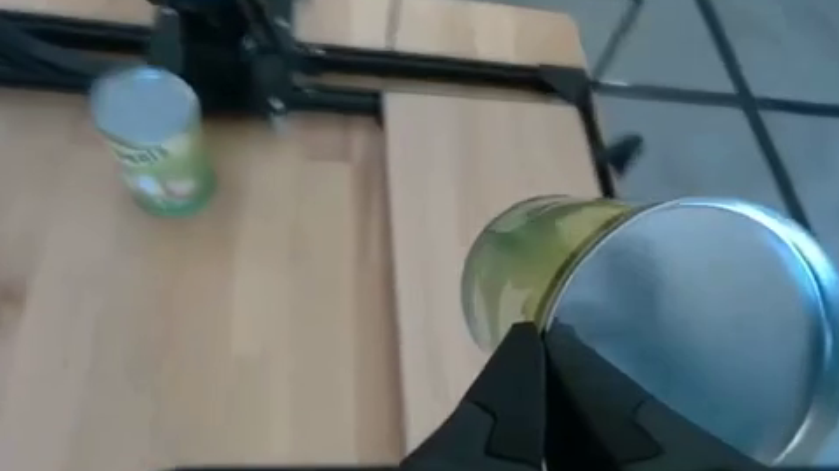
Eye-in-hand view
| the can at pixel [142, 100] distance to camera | 40.5 centimetres |
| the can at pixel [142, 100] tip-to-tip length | 11.8 centimetres |
